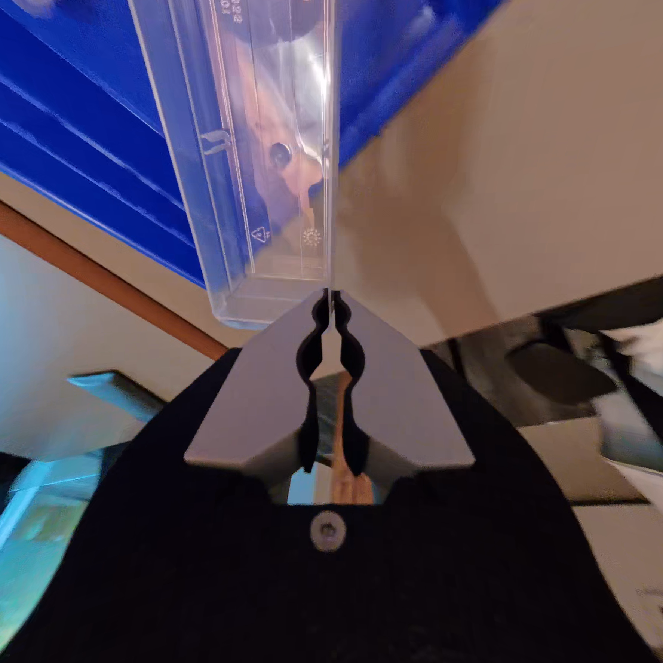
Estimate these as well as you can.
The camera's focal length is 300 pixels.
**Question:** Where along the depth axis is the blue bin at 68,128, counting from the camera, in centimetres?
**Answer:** Roughly 18.8 cm from the viewpoint.

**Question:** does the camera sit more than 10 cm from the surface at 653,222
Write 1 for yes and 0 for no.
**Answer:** 1

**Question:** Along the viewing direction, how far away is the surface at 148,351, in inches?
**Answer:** It's about 17.6 in away.

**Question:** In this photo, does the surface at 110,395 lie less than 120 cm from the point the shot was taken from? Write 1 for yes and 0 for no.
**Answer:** 1

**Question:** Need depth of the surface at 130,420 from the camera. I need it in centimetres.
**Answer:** It's roughly 70.5 cm from the lens.

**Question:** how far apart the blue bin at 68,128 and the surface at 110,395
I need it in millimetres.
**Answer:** approx 492 mm

